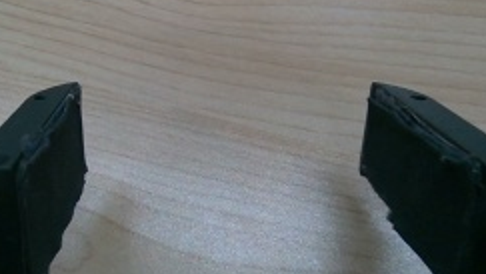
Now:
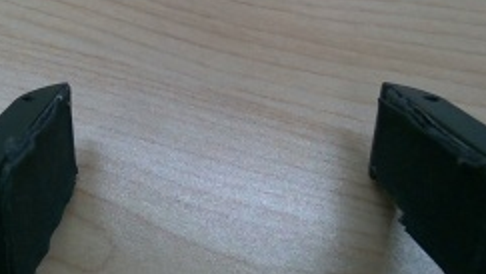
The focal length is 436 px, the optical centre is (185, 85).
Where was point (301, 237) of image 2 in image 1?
[258, 237]
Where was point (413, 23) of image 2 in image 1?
[366, 43]
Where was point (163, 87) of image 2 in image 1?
[138, 109]
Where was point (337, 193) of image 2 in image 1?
[292, 197]
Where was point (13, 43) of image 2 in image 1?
[10, 76]
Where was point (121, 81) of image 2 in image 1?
[101, 105]
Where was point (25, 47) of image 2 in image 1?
[20, 79]
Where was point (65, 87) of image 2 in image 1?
on the gripper
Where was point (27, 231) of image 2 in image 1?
on the gripper
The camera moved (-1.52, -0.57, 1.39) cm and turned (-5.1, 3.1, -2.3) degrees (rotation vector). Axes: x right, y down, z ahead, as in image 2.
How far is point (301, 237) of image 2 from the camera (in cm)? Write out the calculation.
Match in image 1: (258, 237)
Lens distortion: small
Without the rotation = (258, 237) rotated by (5.1, -3.1, 2.3) degrees = (227, 196)
Shift in x = 227 - 301 = -74 px
Pixels from centre = 227 - 185 = 42 px
Depth = (focal length × move right - pixels from centre × move ahead) / shift = (436 × (-1.52) - 42 × 1.39) / (-74) = (-662.72 - 58.38) / (-74) = -721.1 / (-74) = 9.7 cm
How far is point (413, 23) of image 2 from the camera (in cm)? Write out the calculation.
Match in image 1: (366, 43)
Lens distortion: small
Without the rotation = (366, 43) rotated by (5.1, -3.1, 2.3) degrees = (343, 11)
Shift in x = 343 - 413 = -70 px
Pixels from centre = 343 - 185 = 158 px
Depth = (focal length × move right - pixels from centre × move ahead) / shift = (436 × (-1.52) - 158 × 1.39) / (-70) = (-662.72 - 219.62) / (-70) = -882.34 / (-70) = 12.6 cm
